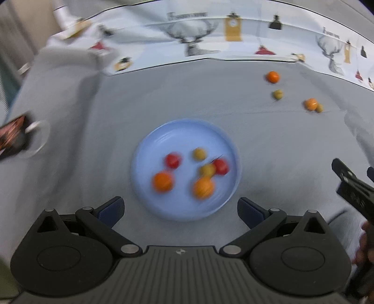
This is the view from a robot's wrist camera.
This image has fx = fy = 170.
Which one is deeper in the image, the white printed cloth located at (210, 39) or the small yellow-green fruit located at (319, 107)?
The white printed cloth
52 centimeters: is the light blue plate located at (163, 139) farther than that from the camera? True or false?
False
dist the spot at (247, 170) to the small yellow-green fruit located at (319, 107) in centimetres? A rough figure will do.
Roughly 31 centimeters
